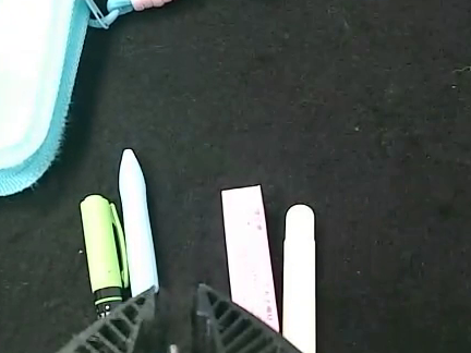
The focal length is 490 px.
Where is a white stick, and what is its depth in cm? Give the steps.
Location: (299, 279)
Opposite edges: (283, 283), (315, 283)
Span in the image = 315 - 283 = 32 px
Physical span ≈ 1.2 cm
Depth = focal length × physical span / span in the image = 490 × 1.2 / 32 = 18.4 cm
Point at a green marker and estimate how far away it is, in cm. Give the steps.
Location: (105, 257)
Opposite edges: (98, 195), (112, 301)
Span in the image = √((112 - 98)² + (301 - 195)²) = 107 px
Physical span ≈ 4.6 cm
Depth = focal length × physical span / span in the image = 490 × 4.6 / 107 = 21.1 cm
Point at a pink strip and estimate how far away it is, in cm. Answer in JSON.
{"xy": [248, 257], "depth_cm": 19.5}
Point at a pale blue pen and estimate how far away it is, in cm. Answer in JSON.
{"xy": [139, 217], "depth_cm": 20.4}
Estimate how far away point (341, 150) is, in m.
0.214
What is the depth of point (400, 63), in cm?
22.3
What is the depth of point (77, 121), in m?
0.234
